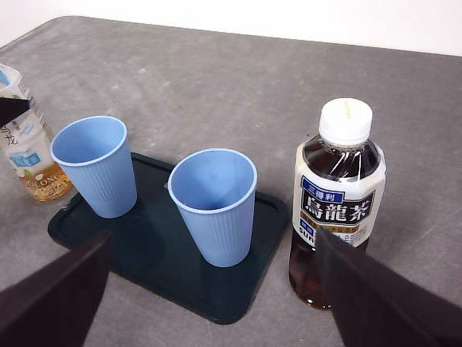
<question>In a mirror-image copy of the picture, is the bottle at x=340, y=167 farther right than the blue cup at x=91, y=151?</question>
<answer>no</answer>
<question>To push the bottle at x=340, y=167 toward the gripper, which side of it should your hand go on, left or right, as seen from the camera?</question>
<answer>right</answer>
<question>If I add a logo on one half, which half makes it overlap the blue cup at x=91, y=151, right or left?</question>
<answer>left</answer>
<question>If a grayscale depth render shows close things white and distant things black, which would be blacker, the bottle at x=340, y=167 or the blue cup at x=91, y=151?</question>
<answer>the blue cup</answer>
